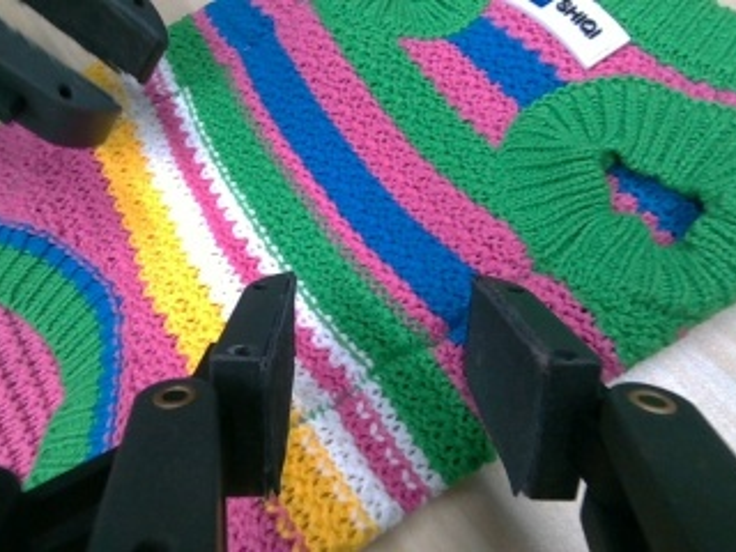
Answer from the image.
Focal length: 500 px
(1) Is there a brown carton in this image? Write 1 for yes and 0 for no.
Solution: 0
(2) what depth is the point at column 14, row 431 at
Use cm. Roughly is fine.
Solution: 12
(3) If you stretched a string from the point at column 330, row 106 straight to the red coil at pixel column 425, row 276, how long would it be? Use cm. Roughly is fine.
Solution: Not in this picture.
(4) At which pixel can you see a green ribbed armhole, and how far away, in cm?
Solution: column 649, row 173, 13 centimeters
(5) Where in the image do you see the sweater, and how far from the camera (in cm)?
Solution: column 42, row 180, 14 centimeters
